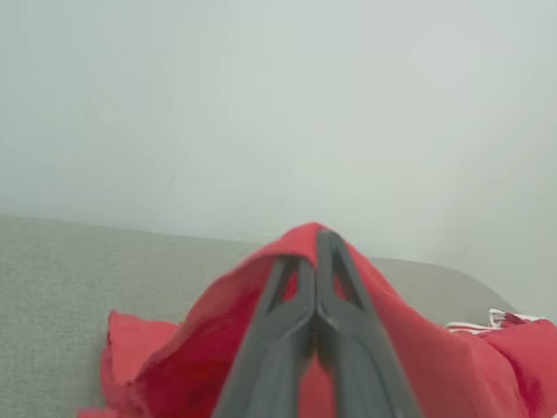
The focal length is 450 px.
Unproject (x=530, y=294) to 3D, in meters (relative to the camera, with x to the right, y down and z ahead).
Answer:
(0.644, 0.219, 1.091)

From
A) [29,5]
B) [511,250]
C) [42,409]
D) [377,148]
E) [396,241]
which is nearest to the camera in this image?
[42,409]

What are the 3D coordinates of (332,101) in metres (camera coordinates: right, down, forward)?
(0.079, -0.160, 0.660)

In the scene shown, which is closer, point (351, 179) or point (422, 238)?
point (351, 179)

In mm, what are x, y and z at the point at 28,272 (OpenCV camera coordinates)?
(-184, 46, 325)

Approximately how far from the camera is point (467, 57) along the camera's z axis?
72.2cm

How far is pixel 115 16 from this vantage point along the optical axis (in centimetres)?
50.4

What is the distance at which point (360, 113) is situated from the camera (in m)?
0.69

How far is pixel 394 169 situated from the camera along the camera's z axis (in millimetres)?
762

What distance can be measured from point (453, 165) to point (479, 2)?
0.894 feet

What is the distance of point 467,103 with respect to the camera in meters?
0.76

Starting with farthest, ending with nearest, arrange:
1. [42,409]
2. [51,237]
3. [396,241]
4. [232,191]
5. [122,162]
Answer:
[396,241] → [232,191] → [122,162] → [51,237] → [42,409]

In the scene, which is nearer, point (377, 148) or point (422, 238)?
point (377, 148)

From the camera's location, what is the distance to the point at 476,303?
0.66m

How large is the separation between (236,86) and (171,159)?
130 millimetres

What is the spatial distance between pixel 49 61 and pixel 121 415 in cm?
42.0

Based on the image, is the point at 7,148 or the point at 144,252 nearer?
the point at 144,252

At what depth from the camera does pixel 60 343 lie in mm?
272

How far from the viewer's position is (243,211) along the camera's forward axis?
2.225ft

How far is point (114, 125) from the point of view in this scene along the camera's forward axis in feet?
1.81

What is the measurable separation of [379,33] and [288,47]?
0.14 m

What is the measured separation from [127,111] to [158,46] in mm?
86

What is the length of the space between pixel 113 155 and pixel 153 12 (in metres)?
0.18
